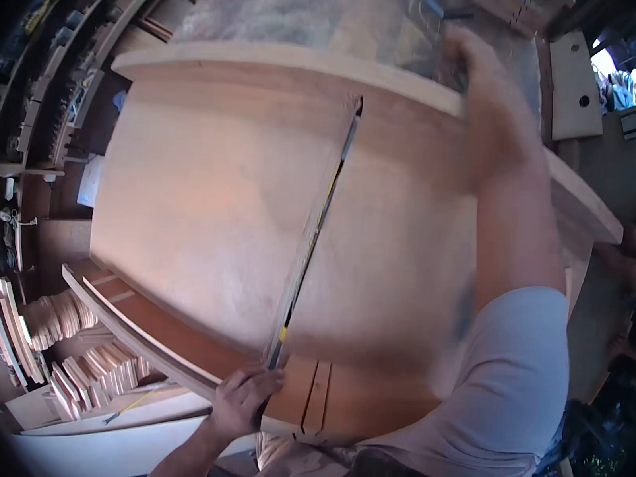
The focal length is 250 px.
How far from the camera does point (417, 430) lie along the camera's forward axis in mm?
143

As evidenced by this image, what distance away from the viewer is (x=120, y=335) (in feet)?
1.05

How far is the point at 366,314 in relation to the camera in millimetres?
381

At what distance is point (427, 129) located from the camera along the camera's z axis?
0.982 ft

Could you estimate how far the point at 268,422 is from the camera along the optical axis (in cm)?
23.0

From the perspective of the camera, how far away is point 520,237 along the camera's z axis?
0.471 feet

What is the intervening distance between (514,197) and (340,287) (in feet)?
0.94

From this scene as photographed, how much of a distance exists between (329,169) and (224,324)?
32.8 cm

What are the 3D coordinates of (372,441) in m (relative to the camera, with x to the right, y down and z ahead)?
(0.053, 0.211, 0.183)

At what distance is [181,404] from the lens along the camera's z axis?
134.0 cm

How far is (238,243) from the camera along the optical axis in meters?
0.39

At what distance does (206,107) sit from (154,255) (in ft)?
0.99

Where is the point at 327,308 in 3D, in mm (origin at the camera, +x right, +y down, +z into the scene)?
(15, 114, 386)

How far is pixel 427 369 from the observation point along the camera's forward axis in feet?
1.21

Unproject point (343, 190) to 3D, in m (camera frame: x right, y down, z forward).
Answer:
(0.038, -0.072, 0.366)

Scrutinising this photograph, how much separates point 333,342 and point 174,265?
324mm

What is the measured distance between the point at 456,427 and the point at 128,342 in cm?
49.9
